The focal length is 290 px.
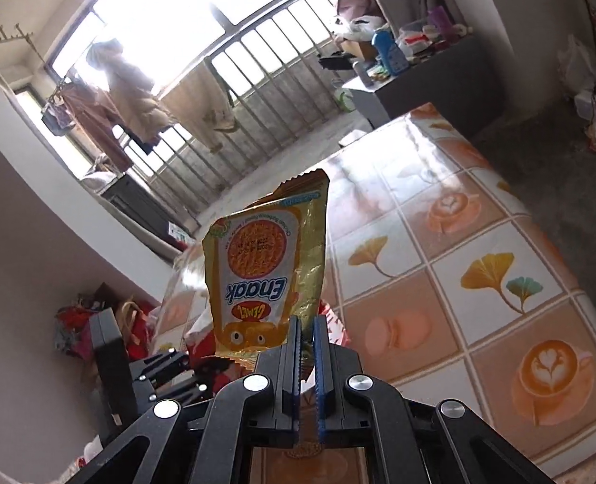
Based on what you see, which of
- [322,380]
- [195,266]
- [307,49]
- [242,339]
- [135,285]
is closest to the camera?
[322,380]

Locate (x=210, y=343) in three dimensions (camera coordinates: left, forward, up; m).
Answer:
(0.081, 0.247, -0.092)

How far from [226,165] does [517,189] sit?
219.4 centimetres

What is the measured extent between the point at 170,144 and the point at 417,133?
235.5 centimetres

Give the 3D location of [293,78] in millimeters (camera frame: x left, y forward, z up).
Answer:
(44, 2056, 1290)

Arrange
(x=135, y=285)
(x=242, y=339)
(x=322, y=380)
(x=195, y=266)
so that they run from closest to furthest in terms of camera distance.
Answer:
(x=322, y=380)
(x=242, y=339)
(x=195, y=266)
(x=135, y=285)

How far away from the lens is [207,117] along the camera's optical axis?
204.7 cm

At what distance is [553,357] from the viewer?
12.7cm

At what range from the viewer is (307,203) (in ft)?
0.484

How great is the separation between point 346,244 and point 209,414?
0.969ft

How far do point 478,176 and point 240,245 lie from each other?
0.268 m

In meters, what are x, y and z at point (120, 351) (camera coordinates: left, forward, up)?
(0.131, 0.173, -0.078)

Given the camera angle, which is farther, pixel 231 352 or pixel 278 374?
pixel 231 352

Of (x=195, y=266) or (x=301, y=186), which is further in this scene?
(x=195, y=266)

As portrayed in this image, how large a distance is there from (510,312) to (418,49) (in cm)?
112.2

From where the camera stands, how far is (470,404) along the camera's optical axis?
149 millimetres

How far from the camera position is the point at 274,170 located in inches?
84.89

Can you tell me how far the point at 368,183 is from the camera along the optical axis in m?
0.399

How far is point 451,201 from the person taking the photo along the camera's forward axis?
279 mm

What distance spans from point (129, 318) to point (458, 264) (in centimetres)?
136.8

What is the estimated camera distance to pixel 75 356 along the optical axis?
1.026 m

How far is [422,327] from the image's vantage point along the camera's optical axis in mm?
216

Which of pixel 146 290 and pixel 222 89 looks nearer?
pixel 146 290
